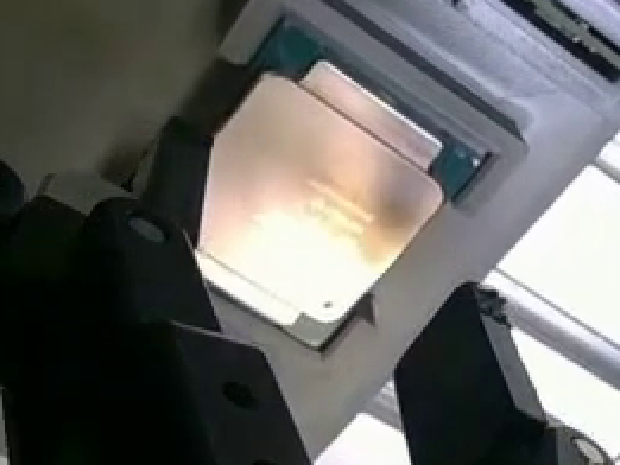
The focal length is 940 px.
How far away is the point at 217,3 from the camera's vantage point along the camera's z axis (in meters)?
0.17

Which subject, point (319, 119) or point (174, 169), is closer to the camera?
point (174, 169)

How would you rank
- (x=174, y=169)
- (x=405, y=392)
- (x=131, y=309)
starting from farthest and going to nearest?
(x=405, y=392) > (x=174, y=169) > (x=131, y=309)

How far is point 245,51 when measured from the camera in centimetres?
16.5

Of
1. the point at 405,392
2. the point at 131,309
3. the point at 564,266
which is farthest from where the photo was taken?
the point at 564,266

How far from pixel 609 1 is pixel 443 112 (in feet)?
0.11

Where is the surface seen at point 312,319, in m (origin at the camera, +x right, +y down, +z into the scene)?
(0.000, 0.018, 0.193)

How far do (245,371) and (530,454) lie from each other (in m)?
0.05

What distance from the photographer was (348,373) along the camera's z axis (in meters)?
0.21

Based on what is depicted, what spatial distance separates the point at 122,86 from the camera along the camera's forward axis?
0.18 meters

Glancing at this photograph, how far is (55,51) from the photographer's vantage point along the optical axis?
17.5cm

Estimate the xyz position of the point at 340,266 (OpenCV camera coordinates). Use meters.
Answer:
(0.006, 0.007, 0.182)

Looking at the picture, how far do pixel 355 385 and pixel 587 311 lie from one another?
5.6 cm

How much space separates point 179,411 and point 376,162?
99 mm

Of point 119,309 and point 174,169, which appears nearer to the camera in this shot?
point 119,309

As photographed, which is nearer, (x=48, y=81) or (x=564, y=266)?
(x=48, y=81)

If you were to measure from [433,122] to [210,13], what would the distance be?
0.148 ft

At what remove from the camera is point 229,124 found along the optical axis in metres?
0.17

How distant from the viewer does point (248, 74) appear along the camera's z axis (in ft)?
0.55

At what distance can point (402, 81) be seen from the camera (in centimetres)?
17.0

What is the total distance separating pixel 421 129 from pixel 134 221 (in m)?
0.07

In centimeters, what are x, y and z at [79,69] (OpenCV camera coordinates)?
(-4.3, -3.0, 17.7)

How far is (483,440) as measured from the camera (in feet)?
0.43
